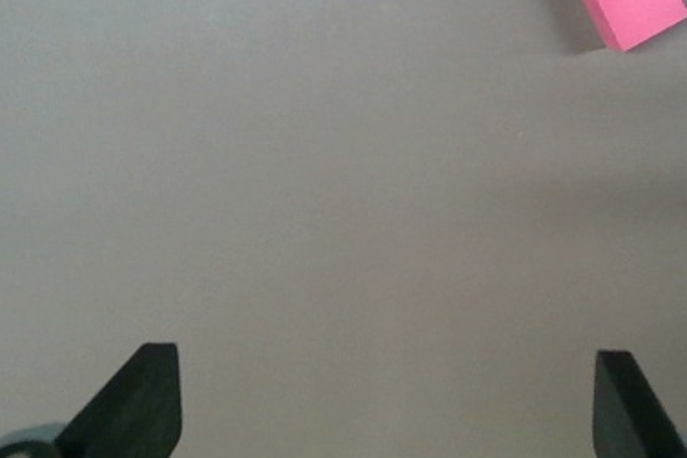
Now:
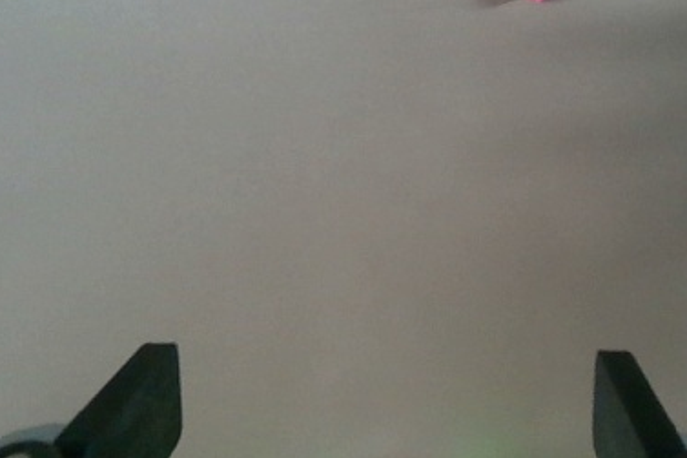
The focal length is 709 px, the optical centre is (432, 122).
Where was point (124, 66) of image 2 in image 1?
[214, 95]
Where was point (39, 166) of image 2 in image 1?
[125, 188]
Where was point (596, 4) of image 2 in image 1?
[680, 57]
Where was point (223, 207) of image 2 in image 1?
[297, 238]
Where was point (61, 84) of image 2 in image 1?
[152, 110]
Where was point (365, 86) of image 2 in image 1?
[445, 127]
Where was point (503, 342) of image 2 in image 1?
[569, 395]
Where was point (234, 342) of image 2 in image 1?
[297, 375]
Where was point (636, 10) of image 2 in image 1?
out of view
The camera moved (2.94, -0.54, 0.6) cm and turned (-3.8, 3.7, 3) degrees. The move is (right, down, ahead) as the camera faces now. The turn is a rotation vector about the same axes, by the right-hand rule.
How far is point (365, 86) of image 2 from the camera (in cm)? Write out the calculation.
Match in image 1: (445, 127)
Lens distortion: small
With the camera's turn undone = (445, 127) rotated by (3.8, -3.7, -3) degrees = (398, 80)
Parallax in x = 398 - 365 = 33 px
Pixels from centre = 398 - 432 = -34 px
Depth = (focal length * move right - pixels from centre * move ahead) / parallax = (709 * 2.94 - (-34) * 0.6) / 33 = (2084.46 - (-20.4)) / 33 = 2104.86 / 33 = 63.8 cm
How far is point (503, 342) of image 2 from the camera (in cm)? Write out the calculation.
Match in image 1: (569, 395)
Lens distortion: small
With the camera's turn undone = (569, 395) rotated by (3.8, -3.7, -3) degrees = (532, 334)
Parallax in x = 532 - 503 = 29 px
Pixels from centre = 532 - 432 = 100 px
Depth = (focal length * move right - pixels from centre * move ahead) / parallax = (709 * 2.94 - 100 * 0.6) / 29 = (2084.46 - 60) / 29 = 2024.46 / 29 = 69.8 cm
